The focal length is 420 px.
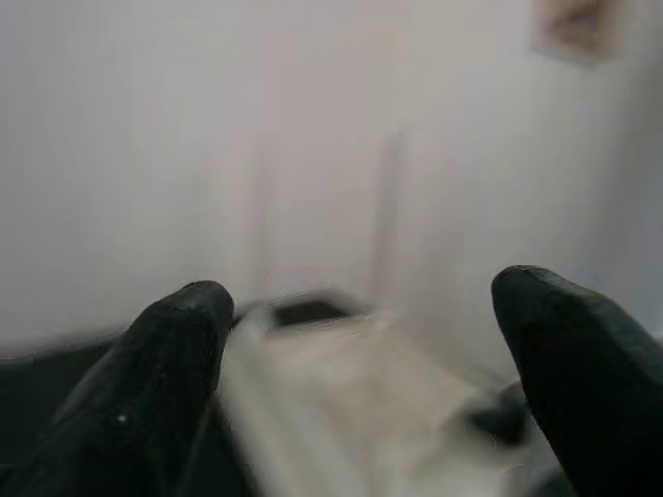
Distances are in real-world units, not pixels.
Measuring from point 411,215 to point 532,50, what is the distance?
1.438 ft

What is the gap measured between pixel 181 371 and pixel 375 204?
790 mm

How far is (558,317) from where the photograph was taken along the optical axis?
0.077 metres

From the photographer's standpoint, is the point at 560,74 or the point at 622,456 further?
the point at 560,74

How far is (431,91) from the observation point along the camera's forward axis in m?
0.825

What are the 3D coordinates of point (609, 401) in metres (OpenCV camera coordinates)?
(0.041, 0.023, 0.063)

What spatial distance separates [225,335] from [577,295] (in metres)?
0.073

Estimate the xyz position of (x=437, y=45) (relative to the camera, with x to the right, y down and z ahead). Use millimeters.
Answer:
(198, -390, 802)

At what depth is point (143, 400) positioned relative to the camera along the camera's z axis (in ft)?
0.202

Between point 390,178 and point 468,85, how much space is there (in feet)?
0.820

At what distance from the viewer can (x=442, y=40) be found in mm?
804

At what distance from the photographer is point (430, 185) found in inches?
35.00

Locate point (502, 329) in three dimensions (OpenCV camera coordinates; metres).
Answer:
(0.039, 0.018, 0.096)

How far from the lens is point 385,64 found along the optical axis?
30.62 inches

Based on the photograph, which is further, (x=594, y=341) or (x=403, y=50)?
(x=403, y=50)

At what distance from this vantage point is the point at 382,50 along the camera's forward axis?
769 mm

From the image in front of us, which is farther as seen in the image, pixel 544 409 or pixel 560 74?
pixel 560 74

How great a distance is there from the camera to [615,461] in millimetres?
62

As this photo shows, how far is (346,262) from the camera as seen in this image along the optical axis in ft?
2.786

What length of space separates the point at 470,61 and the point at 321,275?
0.520 m

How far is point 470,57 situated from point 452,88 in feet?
0.234
